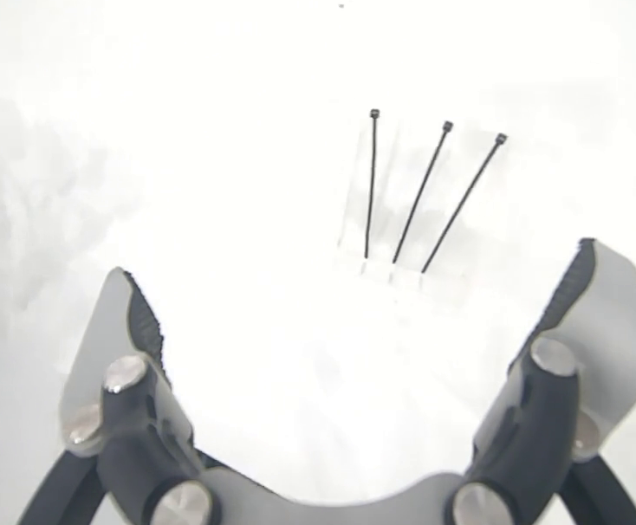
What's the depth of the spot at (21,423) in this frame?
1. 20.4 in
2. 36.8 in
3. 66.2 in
3
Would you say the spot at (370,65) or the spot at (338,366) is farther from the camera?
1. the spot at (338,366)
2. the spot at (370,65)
1
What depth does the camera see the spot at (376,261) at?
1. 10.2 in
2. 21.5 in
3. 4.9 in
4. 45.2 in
1
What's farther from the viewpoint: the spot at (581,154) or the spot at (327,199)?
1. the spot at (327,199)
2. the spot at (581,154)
1
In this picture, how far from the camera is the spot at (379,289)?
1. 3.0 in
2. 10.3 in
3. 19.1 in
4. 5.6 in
2
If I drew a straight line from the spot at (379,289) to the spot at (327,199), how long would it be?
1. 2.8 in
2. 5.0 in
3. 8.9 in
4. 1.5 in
1
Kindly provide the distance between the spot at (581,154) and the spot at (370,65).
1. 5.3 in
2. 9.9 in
1
